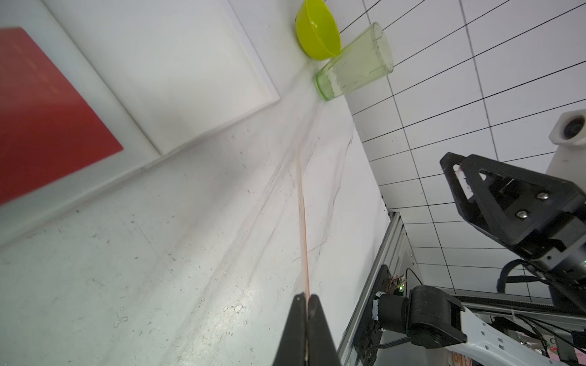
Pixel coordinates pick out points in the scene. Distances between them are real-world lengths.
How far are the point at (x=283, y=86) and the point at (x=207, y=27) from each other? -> 13.4 cm.
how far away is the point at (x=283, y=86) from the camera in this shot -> 36.2 cm.
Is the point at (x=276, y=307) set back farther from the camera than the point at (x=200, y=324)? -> Yes.
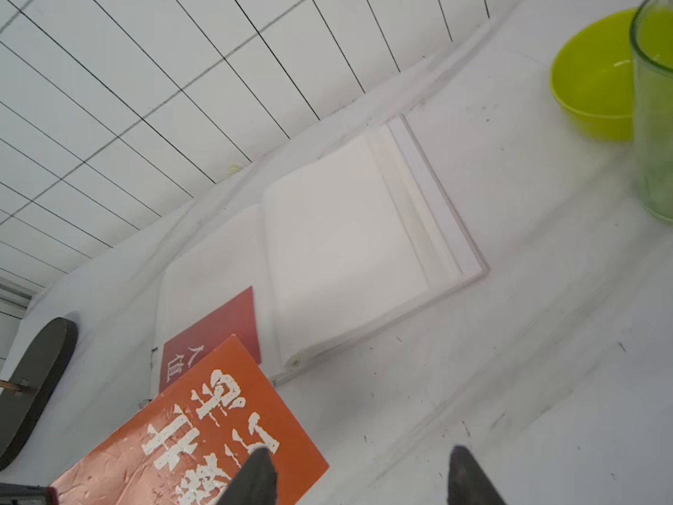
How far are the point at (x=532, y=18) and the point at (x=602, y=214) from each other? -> 27.4 cm.
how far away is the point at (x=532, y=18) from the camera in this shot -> 43.9 cm.
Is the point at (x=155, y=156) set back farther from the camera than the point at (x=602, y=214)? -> Yes.
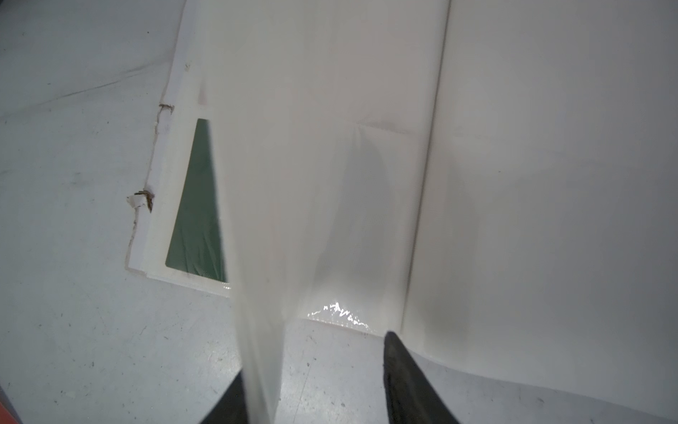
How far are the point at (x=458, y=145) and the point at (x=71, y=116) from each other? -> 30.7 cm.
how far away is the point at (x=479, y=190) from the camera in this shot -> 15.2 cm.
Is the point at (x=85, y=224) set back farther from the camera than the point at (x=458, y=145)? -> Yes.
